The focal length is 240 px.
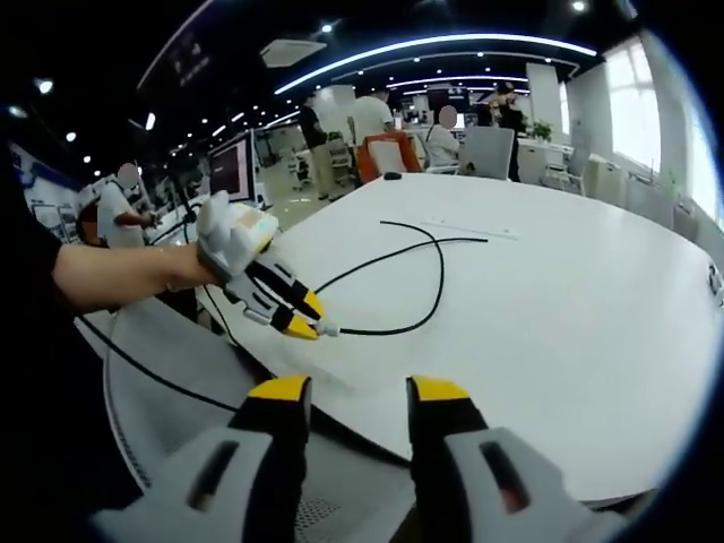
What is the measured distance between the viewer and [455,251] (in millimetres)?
541

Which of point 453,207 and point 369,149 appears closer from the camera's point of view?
point 453,207

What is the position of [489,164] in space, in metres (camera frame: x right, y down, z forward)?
(0.813, -0.698, 1.257)

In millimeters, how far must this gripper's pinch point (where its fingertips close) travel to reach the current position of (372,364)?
231

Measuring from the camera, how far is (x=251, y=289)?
247mm

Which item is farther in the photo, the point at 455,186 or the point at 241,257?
the point at 455,186

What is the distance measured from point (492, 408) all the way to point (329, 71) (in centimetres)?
564.7

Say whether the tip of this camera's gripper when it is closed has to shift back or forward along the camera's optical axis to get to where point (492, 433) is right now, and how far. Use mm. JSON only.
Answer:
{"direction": "back", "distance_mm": 71}

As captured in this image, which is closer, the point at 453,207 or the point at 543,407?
the point at 543,407

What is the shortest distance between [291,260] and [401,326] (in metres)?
0.394

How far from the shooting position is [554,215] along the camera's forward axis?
1.988 ft

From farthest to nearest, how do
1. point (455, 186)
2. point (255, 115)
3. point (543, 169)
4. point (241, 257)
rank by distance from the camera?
point (255, 115), point (543, 169), point (455, 186), point (241, 257)

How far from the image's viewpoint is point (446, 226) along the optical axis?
2.130 ft

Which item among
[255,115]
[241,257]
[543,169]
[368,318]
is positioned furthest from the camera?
[255,115]

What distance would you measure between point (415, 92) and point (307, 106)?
7.480 feet

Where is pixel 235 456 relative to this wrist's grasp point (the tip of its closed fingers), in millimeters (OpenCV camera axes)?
(-39, -10, -81)

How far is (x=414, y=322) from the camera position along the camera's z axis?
394mm

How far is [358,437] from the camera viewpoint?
0.256 m

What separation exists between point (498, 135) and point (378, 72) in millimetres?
4125

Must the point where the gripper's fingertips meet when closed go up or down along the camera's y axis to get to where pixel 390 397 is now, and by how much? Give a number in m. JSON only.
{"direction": "down", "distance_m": 0.107}

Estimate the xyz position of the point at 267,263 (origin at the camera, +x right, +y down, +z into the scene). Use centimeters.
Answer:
(-11.6, -1.3, 27.8)

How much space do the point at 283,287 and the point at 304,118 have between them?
3.818m

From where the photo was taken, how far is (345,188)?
366.6cm

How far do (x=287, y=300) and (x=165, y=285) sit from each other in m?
0.165

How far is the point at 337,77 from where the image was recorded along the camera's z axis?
3751mm

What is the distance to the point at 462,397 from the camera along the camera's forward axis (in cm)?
8.3

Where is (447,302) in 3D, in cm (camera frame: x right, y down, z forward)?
(15.6, 5.3, 41.5)
